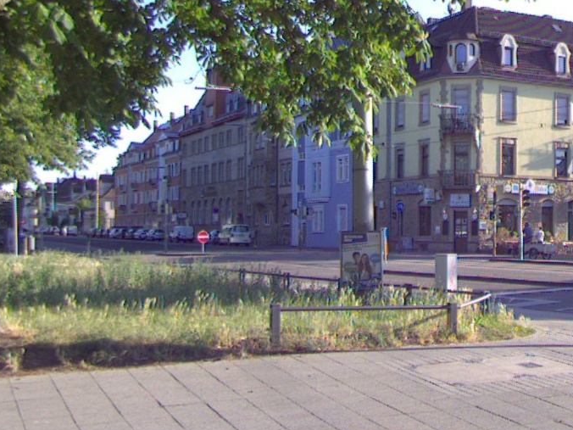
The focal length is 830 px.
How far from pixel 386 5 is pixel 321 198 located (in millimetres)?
61917

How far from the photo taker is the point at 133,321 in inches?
362

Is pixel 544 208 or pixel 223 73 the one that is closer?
pixel 223 73

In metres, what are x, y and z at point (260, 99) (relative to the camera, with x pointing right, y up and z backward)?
(-0.31, 1.56, -12.08)

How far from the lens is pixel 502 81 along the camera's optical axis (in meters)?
54.3

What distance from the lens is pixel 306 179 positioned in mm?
73787

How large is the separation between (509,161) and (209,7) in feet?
152

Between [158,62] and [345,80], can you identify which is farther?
[158,62]

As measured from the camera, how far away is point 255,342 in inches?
332

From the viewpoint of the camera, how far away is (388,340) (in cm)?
866

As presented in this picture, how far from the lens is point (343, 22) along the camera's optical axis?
979 cm

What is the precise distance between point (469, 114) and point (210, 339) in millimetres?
47708

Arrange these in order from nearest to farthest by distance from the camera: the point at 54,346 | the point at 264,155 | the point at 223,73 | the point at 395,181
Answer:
the point at 54,346
the point at 223,73
the point at 395,181
the point at 264,155

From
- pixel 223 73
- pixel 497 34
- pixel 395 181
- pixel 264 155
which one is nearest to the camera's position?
pixel 223 73

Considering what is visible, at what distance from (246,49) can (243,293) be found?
11.6 feet

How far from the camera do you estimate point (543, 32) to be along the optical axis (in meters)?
57.5

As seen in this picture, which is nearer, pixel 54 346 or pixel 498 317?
pixel 54 346

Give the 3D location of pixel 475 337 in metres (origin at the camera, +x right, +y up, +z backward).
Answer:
(2.04, -1.29, -8.85)

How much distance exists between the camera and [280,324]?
8.91m

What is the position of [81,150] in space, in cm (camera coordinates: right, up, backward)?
(-751, 236, -3402)

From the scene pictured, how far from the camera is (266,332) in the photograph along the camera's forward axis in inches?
340

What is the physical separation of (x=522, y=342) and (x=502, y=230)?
47.2 m

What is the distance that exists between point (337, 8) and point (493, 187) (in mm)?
46045
